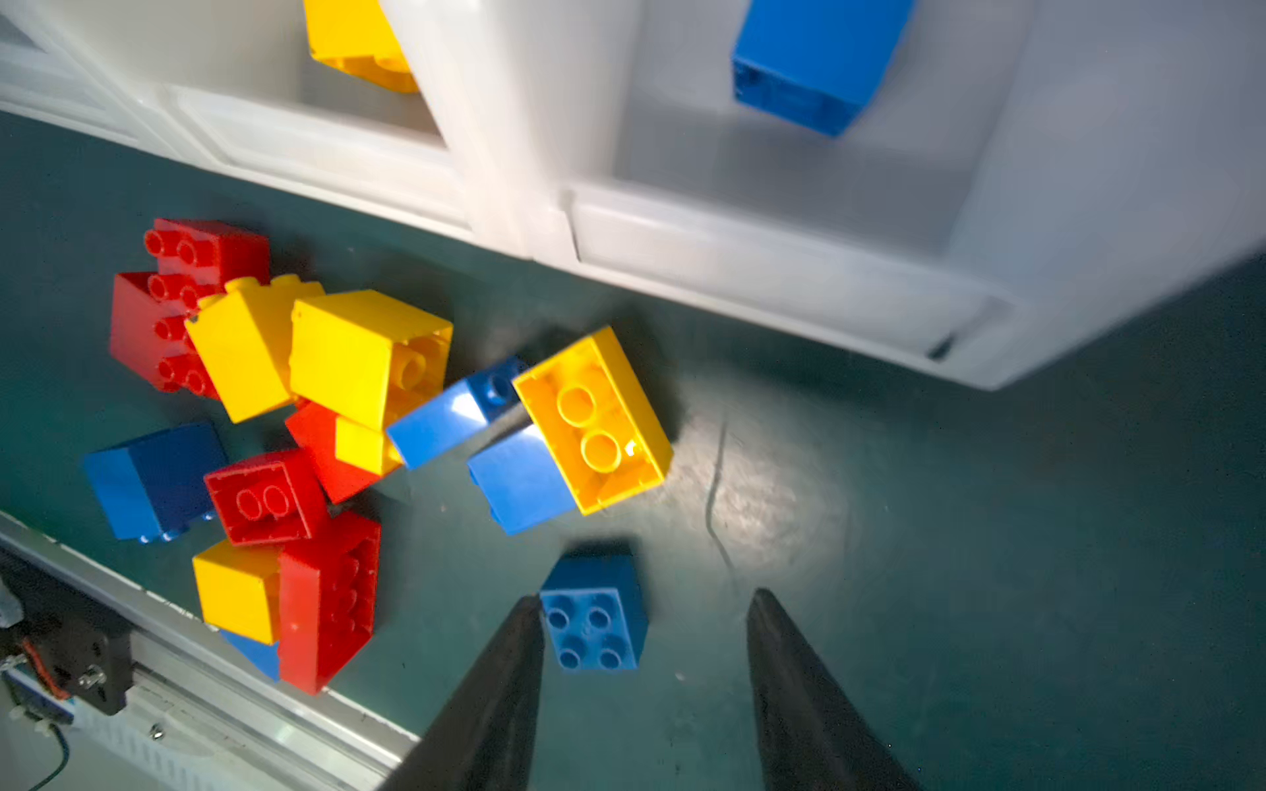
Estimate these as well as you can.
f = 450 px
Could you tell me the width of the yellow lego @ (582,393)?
roughly 3.5 centimeters
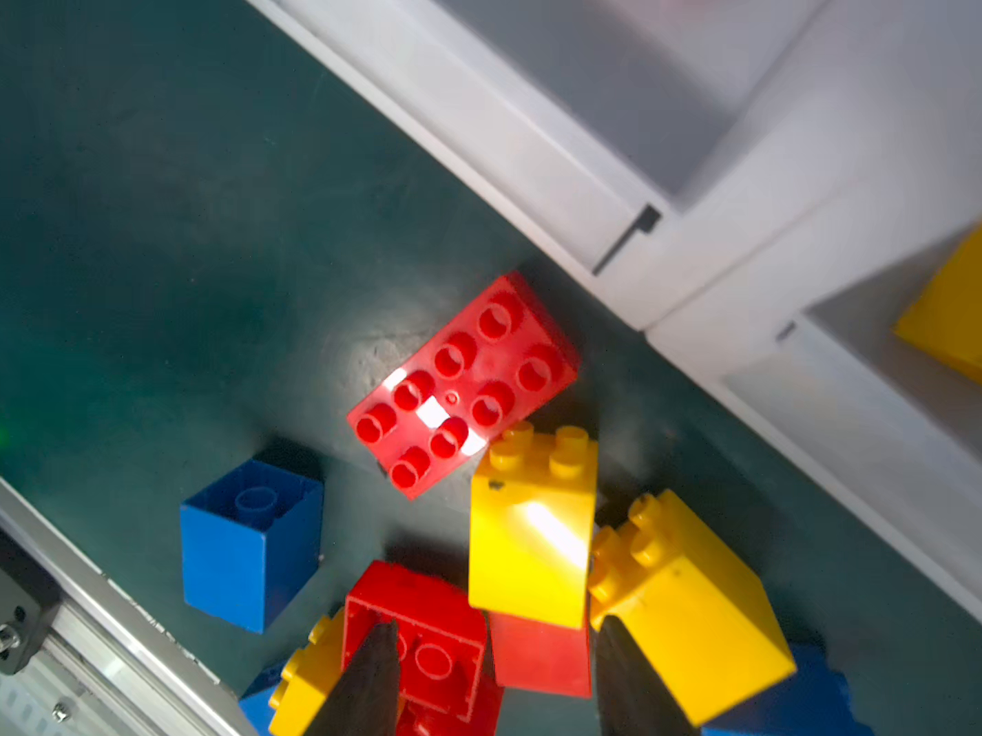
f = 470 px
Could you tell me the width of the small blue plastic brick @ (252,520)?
roughly 4.8 centimeters
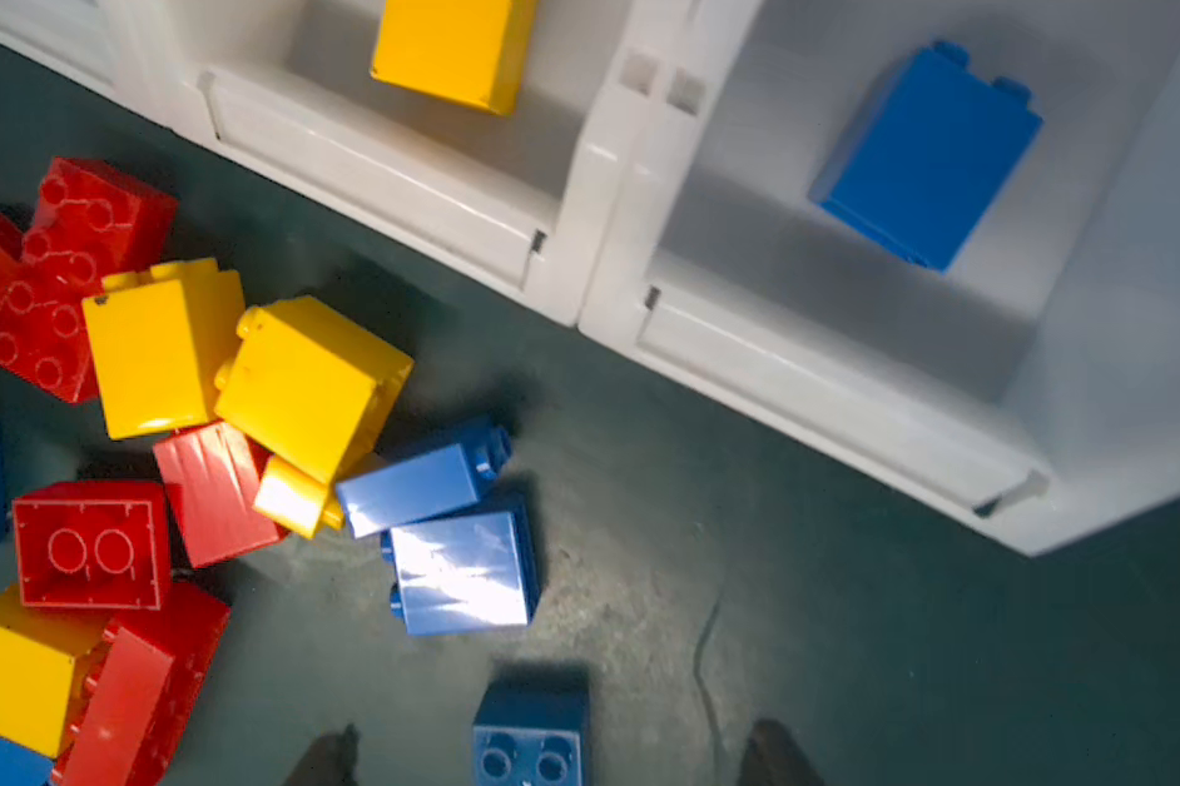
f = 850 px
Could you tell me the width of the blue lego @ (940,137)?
roughly 3.5 centimeters
